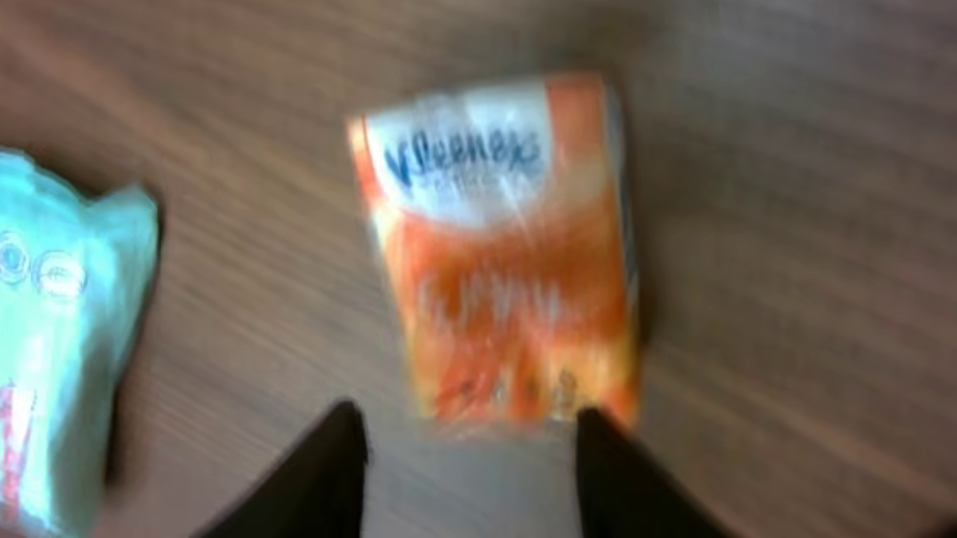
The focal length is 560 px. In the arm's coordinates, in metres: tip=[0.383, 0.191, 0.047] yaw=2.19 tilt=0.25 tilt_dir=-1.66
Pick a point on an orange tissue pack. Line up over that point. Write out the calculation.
Orange tissue pack: at (487, 161)
Where the gripper would land: (505, 363)
Offset right in the image ~ -0.004 m
Offset up in the image ~ 0.042 m
Image right, in the arm's axes = (cos(yaw), sin(yaw)) = (cos(2.19), sin(2.19)) = (-0.580, 0.814)
Image up, in the arm's axes = (-sin(yaw), cos(yaw)) = (-0.814, -0.580)
Move = offset right * image right + offset up * image up = -0.004 * (-0.580, 0.814) + 0.042 * (-0.814, -0.580) = (-0.032, -0.028) m
New position = tip + move = (0.383, 0.191) + (-0.032, -0.028) = (0.351, 0.163) m
Length of the move = sqrt((-0.032)**2 + (-0.028)**2) = 0.043 m
Lined up before moving (within 0.02 m)? 0.043 >= 0.02, so no
